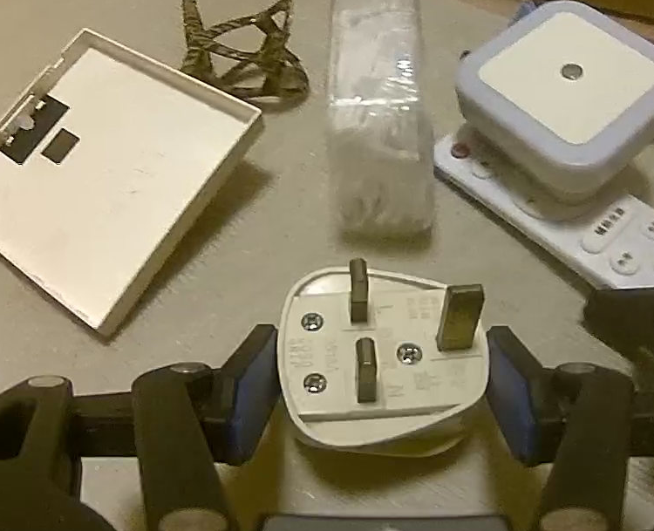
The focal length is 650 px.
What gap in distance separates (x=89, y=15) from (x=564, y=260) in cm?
24.2

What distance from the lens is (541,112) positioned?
0.636 ft

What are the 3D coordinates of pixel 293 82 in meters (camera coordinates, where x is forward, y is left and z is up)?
(0.254, 0.014, 0.073)

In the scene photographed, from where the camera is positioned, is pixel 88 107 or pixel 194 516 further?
pixel 88 107

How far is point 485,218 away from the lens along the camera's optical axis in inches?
8.60

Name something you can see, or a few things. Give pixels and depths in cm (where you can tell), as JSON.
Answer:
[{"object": "white plug", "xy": [377, 357], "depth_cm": 13.4}, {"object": "flat white plate", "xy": [102, 168], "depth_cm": 20.7}, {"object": "clear wrapped pack", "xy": [381, 103]}]

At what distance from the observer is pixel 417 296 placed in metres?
0.148

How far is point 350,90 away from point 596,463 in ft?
0.423

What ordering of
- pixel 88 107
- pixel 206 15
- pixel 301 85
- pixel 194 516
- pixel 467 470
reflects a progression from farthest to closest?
pixel 206 15
pixel 301 85
pixel 88 107
pixel 467 470
pixel 194 516

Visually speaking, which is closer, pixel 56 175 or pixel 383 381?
pixel 383 381

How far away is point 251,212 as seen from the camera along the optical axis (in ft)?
0.710

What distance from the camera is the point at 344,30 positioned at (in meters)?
0.191

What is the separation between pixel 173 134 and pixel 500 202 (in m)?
0.112

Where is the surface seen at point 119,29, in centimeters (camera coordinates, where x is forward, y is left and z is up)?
(27.7, 9.9, 10.7)

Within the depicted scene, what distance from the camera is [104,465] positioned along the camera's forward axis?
6.38 inches

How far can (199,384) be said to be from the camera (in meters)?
0.109

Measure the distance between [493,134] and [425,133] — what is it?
0.111 feet

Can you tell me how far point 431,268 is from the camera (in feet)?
0.676
